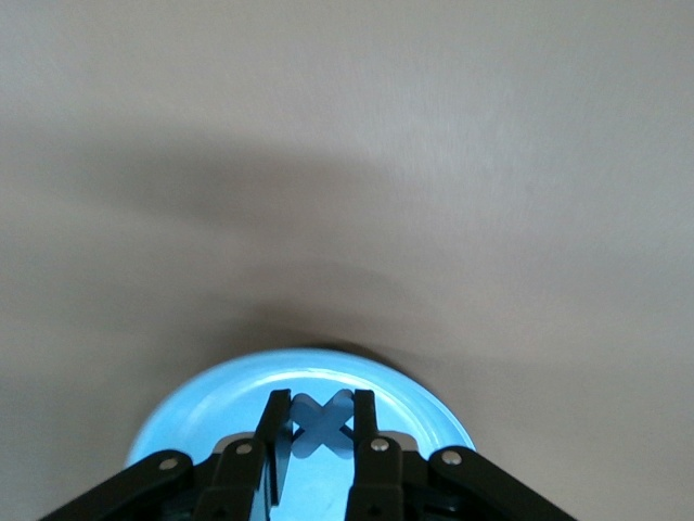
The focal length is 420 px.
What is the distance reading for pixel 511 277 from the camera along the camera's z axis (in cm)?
22.1

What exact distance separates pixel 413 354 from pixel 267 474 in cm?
12.7

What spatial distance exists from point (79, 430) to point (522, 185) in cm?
27.9

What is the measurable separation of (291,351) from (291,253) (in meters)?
0.050

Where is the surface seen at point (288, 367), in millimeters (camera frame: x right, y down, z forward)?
(-31, 55, 219)

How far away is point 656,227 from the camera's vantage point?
21.6 centimetres

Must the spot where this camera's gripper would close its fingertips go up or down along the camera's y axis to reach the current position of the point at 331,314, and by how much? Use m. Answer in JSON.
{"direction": "up", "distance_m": 0.032}

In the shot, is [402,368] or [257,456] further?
[402,368]

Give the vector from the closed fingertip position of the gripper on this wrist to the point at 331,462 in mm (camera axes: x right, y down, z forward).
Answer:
(0, 55, 76)

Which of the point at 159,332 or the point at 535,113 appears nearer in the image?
the point at 535,113

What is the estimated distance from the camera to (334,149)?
20.6 centimetres

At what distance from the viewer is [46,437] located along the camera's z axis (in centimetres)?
23.9

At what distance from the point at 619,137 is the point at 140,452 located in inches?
11.45

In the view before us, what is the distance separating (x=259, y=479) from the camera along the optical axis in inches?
4.07

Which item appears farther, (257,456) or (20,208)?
(20,208)

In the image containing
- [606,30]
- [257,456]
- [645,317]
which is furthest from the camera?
[645,317]

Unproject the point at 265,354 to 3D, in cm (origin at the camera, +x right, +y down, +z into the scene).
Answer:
(-4.1, 4.5, 20.3)

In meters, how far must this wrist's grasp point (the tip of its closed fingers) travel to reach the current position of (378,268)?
0.084

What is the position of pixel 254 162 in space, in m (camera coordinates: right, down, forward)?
(-0.047, -0.049, 0.207)

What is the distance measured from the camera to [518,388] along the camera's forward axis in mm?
236

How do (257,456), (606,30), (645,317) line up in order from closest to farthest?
(257,456), (606,30), (645,317)

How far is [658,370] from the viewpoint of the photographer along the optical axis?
0.767ft

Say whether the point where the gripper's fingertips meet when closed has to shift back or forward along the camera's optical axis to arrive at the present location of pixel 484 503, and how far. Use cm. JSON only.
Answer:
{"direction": "back", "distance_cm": 7.1}

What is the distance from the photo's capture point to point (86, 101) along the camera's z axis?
200mm

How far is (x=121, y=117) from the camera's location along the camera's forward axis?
20.2 cm

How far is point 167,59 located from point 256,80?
4.3 centimetres

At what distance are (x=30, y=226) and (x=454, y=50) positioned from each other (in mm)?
228
